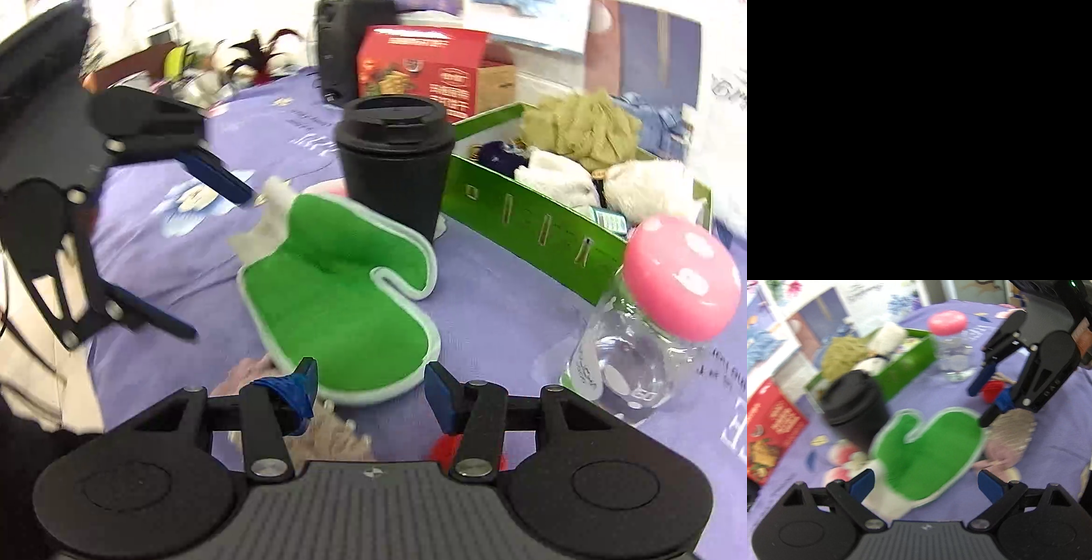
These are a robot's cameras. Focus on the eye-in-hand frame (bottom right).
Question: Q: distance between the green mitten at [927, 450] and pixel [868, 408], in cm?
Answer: 9.7 centimeters.

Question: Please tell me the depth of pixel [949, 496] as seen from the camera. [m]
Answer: 0.199 meters.

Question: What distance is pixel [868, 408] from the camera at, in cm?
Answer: 19.6 centimeters.

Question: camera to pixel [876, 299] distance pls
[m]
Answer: 0.489 meters.

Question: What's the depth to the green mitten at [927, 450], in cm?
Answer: 23.9 centimeters.

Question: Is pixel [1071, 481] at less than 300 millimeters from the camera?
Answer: Yes.

